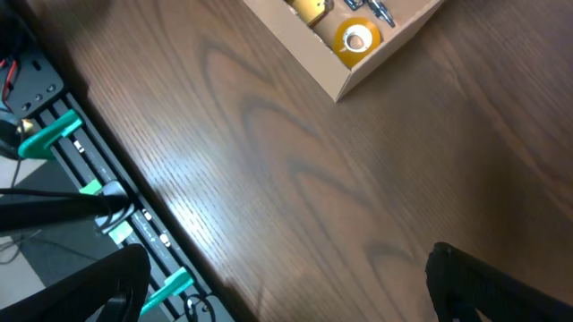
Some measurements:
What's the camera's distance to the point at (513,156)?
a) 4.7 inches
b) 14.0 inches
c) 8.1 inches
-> b
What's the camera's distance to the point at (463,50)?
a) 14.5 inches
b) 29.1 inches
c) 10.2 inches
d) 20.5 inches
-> a
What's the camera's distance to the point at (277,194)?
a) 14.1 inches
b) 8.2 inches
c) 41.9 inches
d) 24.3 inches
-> a
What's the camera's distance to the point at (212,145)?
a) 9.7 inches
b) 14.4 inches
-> b
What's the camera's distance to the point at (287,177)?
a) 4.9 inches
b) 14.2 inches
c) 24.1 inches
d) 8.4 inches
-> b
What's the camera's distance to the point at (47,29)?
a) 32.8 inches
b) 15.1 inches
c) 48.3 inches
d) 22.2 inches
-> b
